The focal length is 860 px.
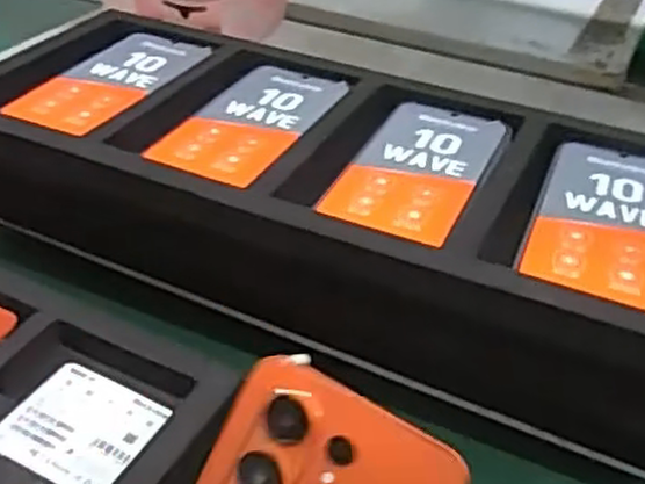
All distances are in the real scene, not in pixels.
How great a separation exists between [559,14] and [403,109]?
581 mm

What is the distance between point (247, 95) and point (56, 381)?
24.0cm

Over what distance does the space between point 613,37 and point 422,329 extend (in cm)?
68.4

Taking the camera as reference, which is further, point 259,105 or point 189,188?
point 259,105

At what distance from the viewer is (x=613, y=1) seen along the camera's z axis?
1134 millimetres

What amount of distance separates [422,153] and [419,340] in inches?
5.35

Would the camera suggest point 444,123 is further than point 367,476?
Yes

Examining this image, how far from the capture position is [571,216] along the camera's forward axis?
0.51 m

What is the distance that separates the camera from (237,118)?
0.57 metres

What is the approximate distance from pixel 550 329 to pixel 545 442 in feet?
0.33

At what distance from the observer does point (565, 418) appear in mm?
463

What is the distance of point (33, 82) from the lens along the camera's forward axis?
0.59 meters

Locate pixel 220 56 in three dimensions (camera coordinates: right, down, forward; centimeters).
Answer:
(-7.7, -14.1, 64.4)

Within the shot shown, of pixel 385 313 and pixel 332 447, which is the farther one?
pixel 385 313

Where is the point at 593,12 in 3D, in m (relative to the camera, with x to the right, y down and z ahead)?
(0.340, -0.291, 1.110)

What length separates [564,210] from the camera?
51.1cm

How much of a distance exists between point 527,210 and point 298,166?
0.438ft

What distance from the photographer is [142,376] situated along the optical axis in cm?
49.0

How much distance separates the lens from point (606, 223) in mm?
502

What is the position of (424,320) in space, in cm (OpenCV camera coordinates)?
(5.3, 4.1, 45.9)

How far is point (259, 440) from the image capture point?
28.6 centimetres

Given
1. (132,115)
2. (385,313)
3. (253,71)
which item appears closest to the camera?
(385,313)

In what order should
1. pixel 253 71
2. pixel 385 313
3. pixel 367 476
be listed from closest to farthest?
pixel 367 476 < pixel 385 313 < pixel 253 71
